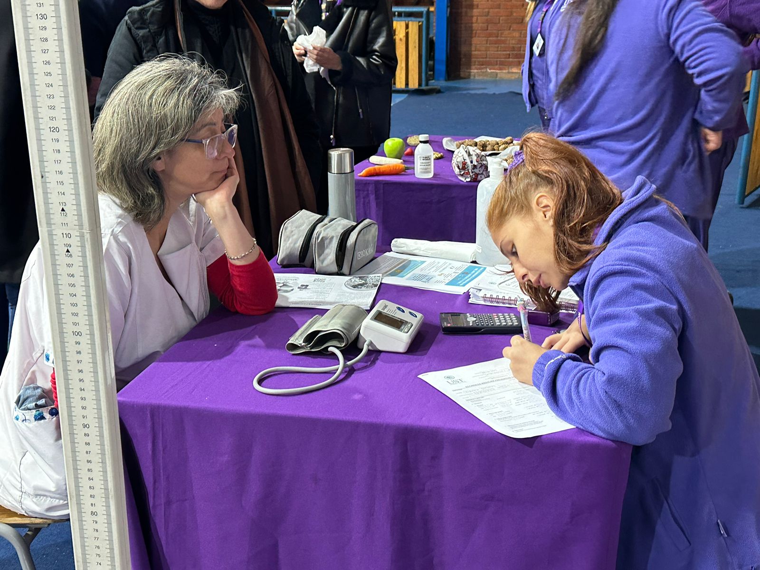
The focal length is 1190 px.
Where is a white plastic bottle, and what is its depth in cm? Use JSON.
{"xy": [482, 204], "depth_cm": 272.8}
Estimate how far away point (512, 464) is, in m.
1.902
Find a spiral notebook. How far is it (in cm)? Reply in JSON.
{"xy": [511, 291], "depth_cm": 242.7}
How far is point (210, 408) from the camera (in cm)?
198.1
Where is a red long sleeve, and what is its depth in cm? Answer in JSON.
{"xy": [243, 285], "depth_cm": 233.4}
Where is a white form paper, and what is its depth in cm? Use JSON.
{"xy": [498, 399], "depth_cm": 198.4}
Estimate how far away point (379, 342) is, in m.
2.157
